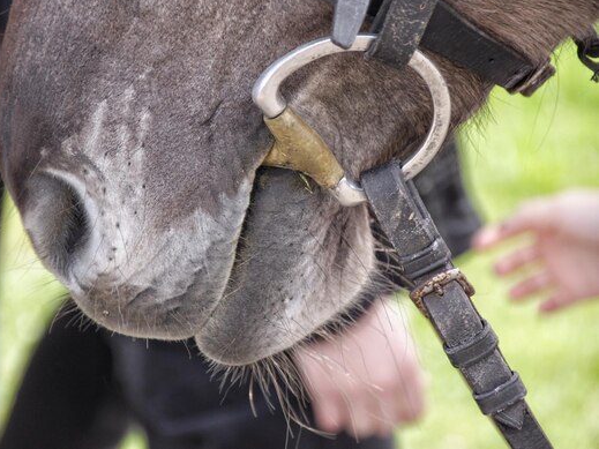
**Question:** Camera distance of the buckle near (439, 287)?
1: 482.7 centimetres 2: 250.5 centimetres 3: 67.4 centimetres 4: 130.0 centimetres
**Answer:** 3: 67.4 centimetres

**Question:** Depth reading at the point at (232, 136)?
1: 26.5 centimetres 2: 103.7 centimetres 3: 65.8 centimetres 4: 41.7 centimetres
**Answer:** 3: 65.8 centimetres

**Question:** For my depth test, please say which of the point at (206, 302) and the point at (544, 224) is the farther object.
1: the point at (206, 302) 2: the point at (544, 224)
**Answer:** 2: the point at (544, 224)

**Question:** Need depth of the point at (456, 42) from the camera.
1: 66.5 centimetres 2: 143.8 centimetres 3: 673.5 centimetres 4: 311.2 centimetres
**Answer:** 1: 66.5 centimetres

**Question:** The buckle near (439, 287) from the point at (456, 42), distance?
1: 4.5 centimetres 2: 9.6 centimetres
**Answer:** 2: 9.6 centimetres

**Question:** How far is the point at (544, 224) located from the point at (206, 302)?
1: 28.2 centimetres 2: 18.4 centimetres
**Answer:** 1: 28.2 centimetres

